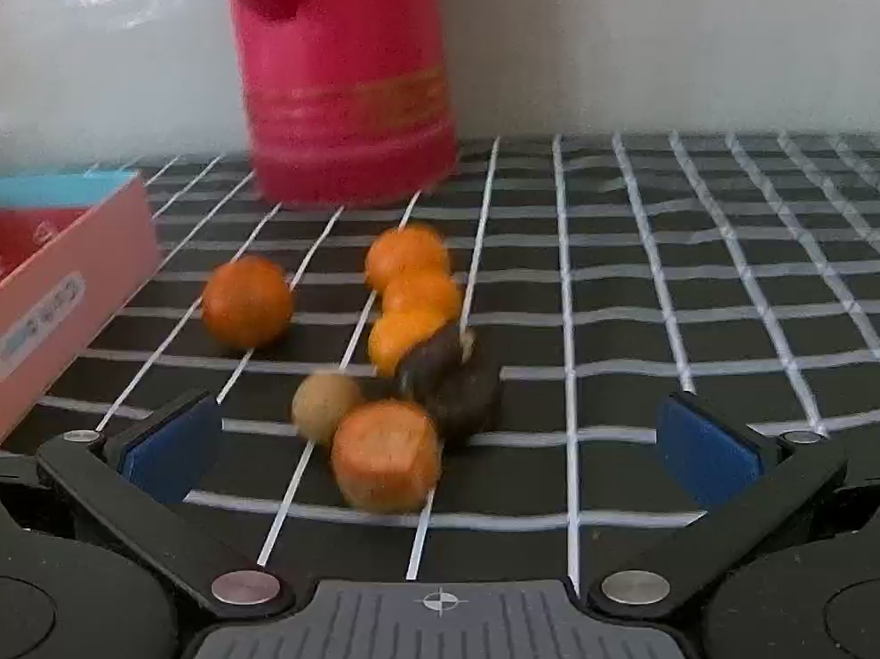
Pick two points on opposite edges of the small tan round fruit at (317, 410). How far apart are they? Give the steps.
Actual size ≈ 2.6 cm
Endpoints: (299, 434), (345, 374)
Size in pixels = sqrt((345 - 299)^2 + (434 - 374)^2) = 76 px
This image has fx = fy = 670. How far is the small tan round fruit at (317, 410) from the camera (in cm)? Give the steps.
Distance from the camera = focal length * actual size / size in pixels = 670 * 2.6 / 76 = 22.9 cm
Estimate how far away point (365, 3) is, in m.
0.372
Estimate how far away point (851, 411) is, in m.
0.203
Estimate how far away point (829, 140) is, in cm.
46.5
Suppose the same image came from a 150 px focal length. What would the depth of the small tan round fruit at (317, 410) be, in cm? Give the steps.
Distance from the camera = focal length * actual size / size in pixels = 150 * 2.6 / 76 = 5.1 cm
